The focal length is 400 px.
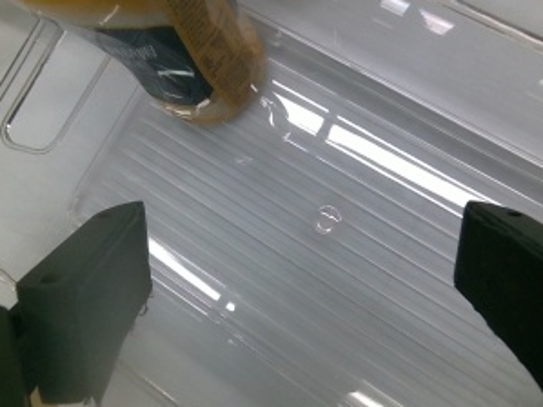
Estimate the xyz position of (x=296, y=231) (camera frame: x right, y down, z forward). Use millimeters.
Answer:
(13, 14, 202)

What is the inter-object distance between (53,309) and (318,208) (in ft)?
0.49

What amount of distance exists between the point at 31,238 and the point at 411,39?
0.780ft

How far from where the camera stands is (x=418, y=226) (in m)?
0.19

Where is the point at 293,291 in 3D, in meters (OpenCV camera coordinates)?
(0.011, 0.044, 0.200)

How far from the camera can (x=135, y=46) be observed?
123 mm

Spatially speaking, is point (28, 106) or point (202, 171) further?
point (28, 106)

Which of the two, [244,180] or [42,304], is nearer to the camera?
[42,304]

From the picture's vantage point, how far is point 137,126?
219mm

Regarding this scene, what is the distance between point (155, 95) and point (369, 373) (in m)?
0.16

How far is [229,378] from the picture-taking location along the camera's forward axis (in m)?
0.20

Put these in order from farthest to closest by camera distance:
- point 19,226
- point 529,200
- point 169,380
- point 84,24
point 19,226, point 169,380, point 529,200, point 84,24

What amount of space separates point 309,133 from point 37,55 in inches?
6.76

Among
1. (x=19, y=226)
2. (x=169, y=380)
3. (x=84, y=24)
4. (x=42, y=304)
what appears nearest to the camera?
(x=42, y=304)

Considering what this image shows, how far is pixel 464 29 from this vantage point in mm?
200

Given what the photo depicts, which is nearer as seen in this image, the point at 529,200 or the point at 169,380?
the point at 529,200

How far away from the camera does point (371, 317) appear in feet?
0.64

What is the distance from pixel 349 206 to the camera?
19.9 centimetres

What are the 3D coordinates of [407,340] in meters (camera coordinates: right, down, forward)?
(0.065, 0.066, 0.191)

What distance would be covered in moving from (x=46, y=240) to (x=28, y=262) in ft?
0.06

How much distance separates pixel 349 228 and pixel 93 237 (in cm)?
14.0

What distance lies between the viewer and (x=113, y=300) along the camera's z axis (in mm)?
77

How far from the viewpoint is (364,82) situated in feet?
0.67
